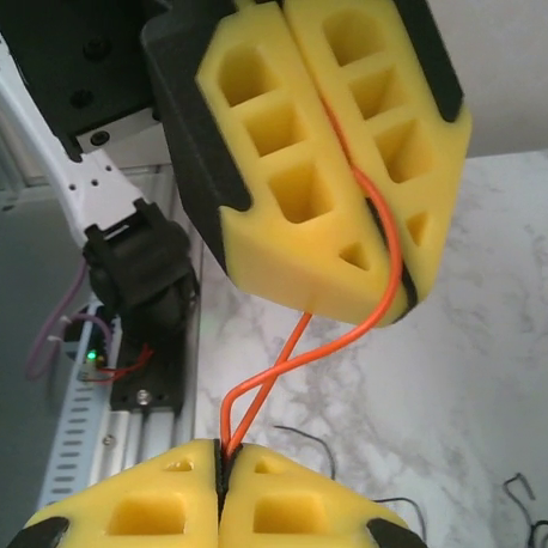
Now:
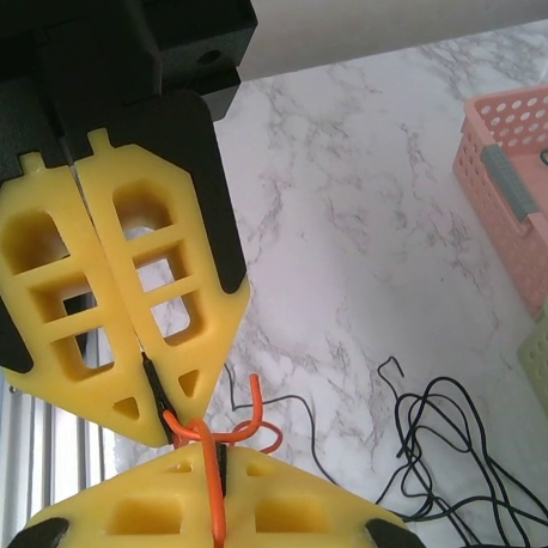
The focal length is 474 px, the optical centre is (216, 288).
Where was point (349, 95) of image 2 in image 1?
[469, 191]
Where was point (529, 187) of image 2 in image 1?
out of view
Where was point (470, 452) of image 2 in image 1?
out of view
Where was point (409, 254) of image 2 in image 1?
[537, 361]
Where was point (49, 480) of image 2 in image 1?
hidden
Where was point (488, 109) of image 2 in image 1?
out of view
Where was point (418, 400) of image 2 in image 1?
out of view
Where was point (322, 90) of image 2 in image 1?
hidden
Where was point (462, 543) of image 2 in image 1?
out of view
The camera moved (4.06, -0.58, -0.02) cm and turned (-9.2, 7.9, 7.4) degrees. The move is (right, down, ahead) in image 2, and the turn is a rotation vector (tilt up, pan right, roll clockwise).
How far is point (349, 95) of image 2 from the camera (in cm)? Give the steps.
Same point in image 1: (469, 191)
Lens distortion: small
Without the rotation = (469, 191) rotated by (9.2, -7.9, -7.4) degrees = (382, 89)
Disparity in x = 382 − 349 = 33 px
Pixels from centre = 382 − 216 = 166 px
Depth = (focal length × move right − pixels from centre × move ahead) / disparity = (474 × 4.06 − 166 × (-0.02)) / 33 = (1924.44 − (-3.32)) / 33 = 1927.76 / 33 = 58.4 cm
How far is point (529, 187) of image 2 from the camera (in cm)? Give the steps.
Same point in image 1: out of view, so can't triangulate
Estimated depth ≈ 47.8 cm
